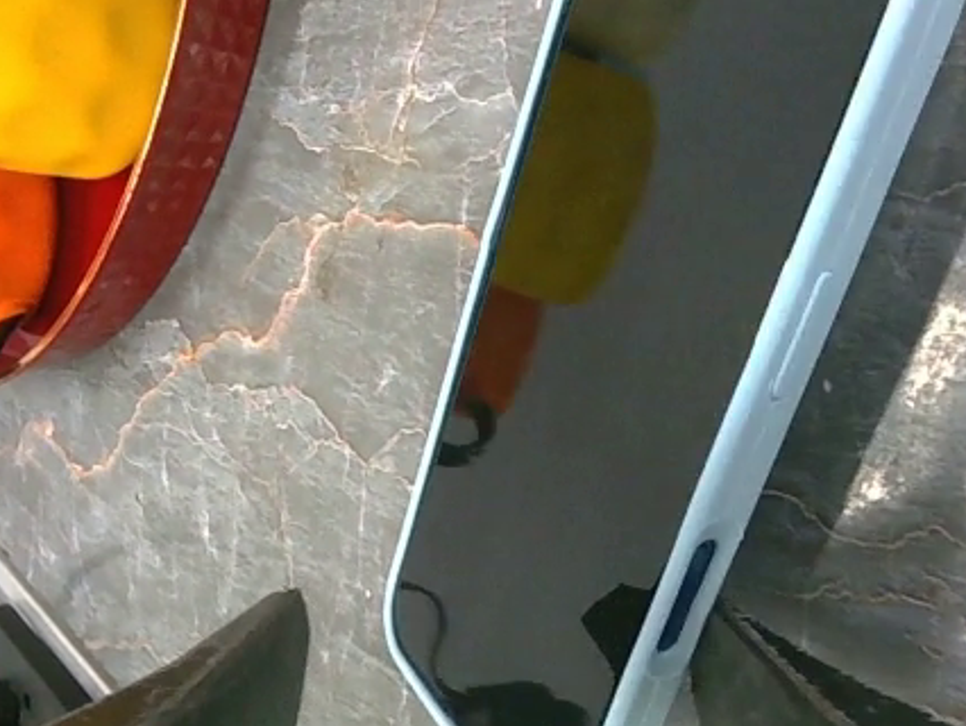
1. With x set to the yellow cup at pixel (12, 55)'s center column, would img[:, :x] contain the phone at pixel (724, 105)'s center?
no
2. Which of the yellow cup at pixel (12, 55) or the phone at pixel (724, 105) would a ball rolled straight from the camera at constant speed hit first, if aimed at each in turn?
the phone
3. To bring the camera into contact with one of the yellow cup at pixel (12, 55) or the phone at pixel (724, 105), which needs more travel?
the yellow cup
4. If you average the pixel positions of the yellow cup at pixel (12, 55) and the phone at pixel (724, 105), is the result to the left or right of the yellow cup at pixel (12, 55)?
right
